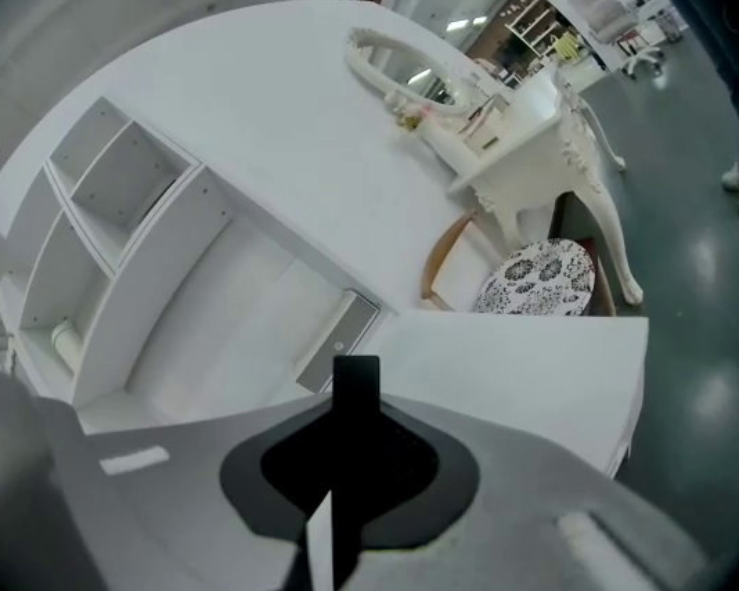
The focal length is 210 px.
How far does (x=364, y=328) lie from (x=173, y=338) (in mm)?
562

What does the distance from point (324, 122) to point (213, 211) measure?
50.7 cm

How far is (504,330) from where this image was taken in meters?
0.19

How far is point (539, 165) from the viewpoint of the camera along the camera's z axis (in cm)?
45.1

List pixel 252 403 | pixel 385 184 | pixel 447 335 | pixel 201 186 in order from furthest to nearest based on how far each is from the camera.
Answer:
1. pixel 385 184
2. pixel 252 403
3. pixel 201 186
4. pixel 447 335

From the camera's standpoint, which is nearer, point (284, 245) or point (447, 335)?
point (447, 335)

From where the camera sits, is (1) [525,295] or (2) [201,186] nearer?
(2) [201,186]

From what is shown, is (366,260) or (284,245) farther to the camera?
(366,260)

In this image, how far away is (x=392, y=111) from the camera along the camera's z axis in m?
0.70

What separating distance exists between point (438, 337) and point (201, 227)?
22.86 inches

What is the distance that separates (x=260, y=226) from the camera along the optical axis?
0.49m

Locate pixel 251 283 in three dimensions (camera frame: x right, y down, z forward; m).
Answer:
(-0.336, -0.035, 0.545)

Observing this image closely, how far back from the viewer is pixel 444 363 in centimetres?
23.5

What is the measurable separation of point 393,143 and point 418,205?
272 mm

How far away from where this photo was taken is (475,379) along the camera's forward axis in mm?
185

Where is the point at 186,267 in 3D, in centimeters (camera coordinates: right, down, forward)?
(-50.6, -7.5, 46.0)

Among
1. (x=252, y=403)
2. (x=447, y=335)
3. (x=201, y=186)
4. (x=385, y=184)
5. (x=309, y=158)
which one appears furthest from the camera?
(x=385, y=184)

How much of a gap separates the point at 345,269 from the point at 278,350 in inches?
13.58

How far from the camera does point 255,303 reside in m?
0.55

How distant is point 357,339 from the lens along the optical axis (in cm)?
46.1

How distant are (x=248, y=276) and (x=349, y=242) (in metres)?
0.31

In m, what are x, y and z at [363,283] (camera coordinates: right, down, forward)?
(-0.012, -0.024, 0.392)

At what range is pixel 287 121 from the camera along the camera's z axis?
0.57 meters
